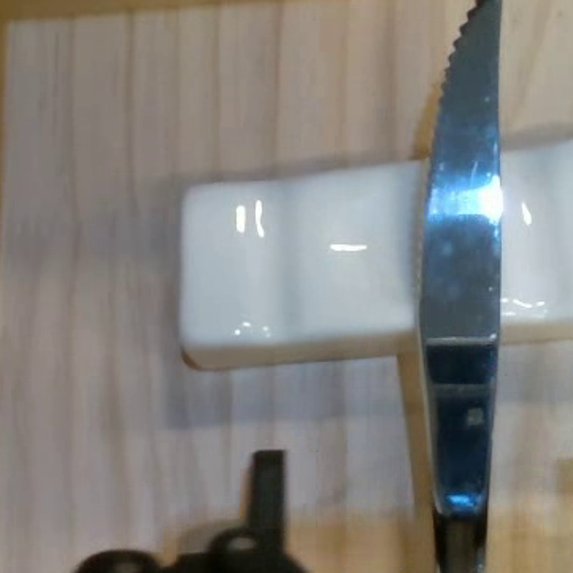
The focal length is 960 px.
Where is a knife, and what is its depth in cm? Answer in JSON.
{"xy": [461, 261], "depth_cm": 22.3}
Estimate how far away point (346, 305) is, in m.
0.230
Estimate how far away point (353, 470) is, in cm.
24.7
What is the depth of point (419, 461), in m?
0.244
